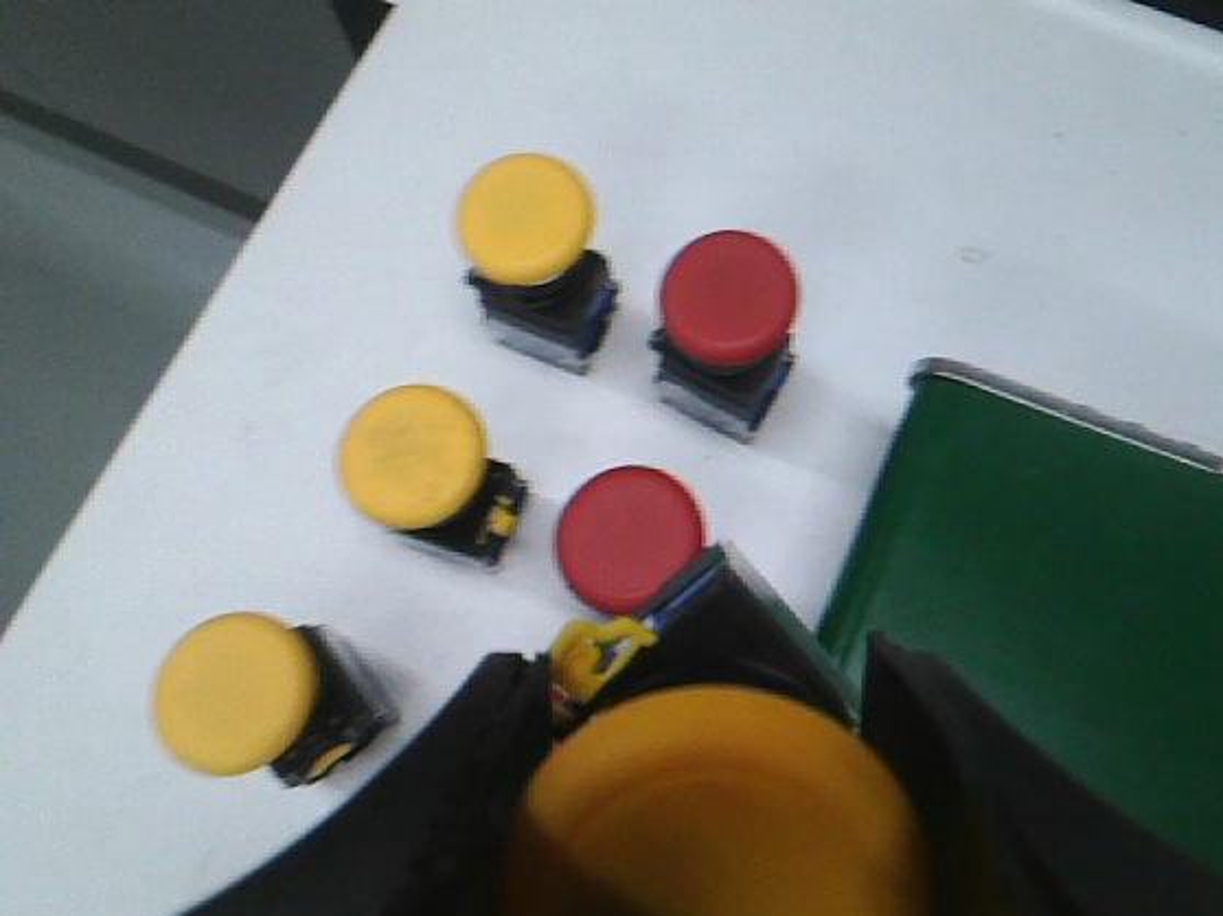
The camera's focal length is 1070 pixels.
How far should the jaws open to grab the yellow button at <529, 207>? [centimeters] Something like 3.6 cm.
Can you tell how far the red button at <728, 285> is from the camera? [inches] About 11.3 in from the camera.
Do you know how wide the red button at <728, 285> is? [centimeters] About 3.6 cm, judging by the image.
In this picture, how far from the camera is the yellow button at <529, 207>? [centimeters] It's about 29.3 cm away.
